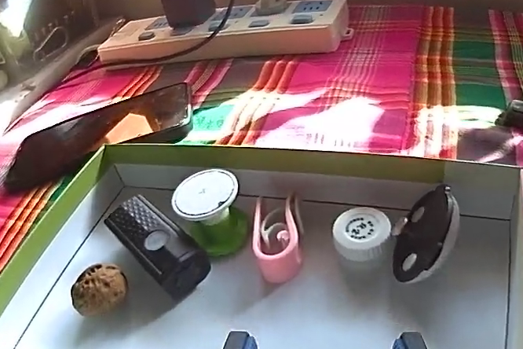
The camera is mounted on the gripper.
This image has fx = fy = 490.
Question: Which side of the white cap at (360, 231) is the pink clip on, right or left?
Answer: Left.

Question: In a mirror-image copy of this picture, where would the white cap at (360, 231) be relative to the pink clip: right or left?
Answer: Left.

